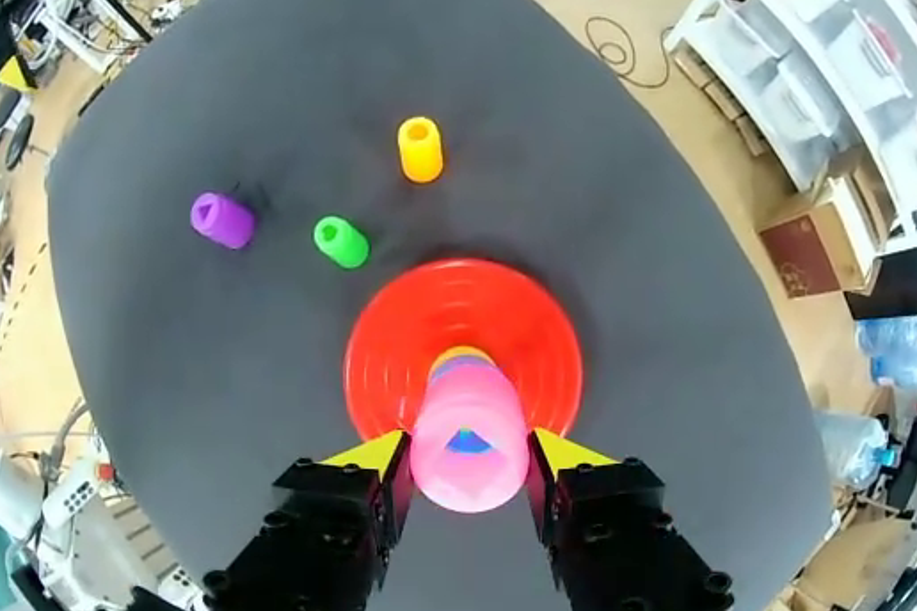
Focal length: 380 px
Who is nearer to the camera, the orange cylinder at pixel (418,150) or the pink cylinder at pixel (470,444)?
The pink cylinder

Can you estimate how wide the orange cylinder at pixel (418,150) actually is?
0.030 metres

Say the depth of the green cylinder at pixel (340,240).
0.228 metres

